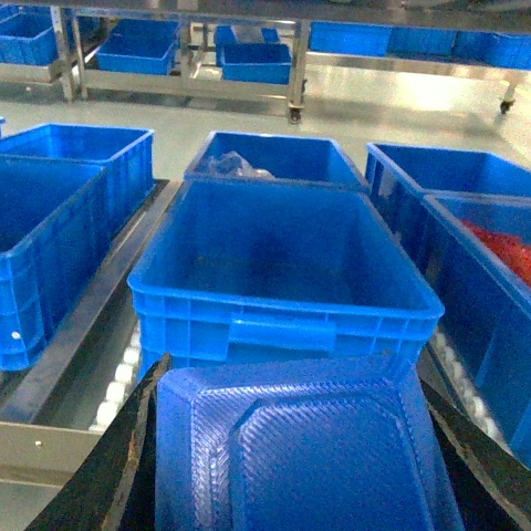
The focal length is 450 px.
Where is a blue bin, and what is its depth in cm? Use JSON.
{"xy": [249, 459], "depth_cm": 6.3}
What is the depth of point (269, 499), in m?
0.061
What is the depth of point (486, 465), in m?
0.066
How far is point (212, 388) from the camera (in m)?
0.067
